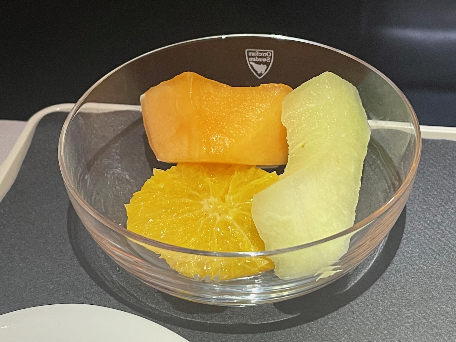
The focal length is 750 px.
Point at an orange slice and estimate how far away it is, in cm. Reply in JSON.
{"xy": [202, 217], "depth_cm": 26.8}
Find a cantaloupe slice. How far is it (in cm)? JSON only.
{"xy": [315, 176], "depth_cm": 25.7}
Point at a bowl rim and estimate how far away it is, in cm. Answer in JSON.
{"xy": [238, 255], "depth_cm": 22.9}
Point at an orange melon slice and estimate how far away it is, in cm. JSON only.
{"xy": [215, 122], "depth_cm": 29.0}
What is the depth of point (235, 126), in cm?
28.8
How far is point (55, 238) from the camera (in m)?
0.287
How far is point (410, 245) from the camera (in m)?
0.277
